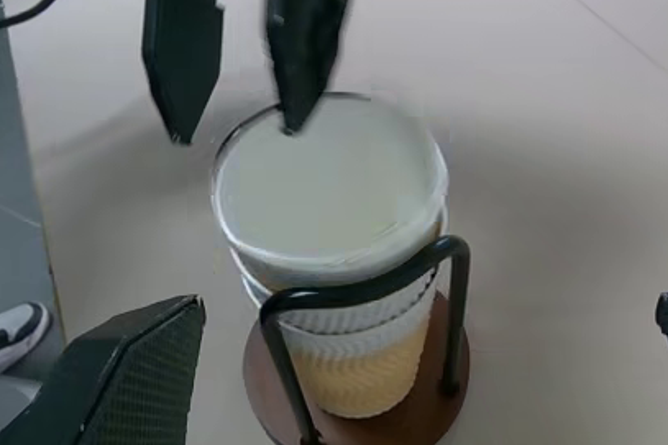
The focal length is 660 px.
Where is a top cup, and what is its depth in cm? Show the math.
Location: (329, 206)
Edge pixels: (217, 218), (444, 163)
Span in pixels = √((444 - 217)² + (218 - 163)²) = 234 px
Physical span ≈ 6.9 cm
Depth = focal length · physical span / span in pixels = 660 · 6.9 / 234 = 19.5 cm
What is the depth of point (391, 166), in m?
0.201
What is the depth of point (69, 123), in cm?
42.1
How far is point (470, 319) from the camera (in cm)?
31.9
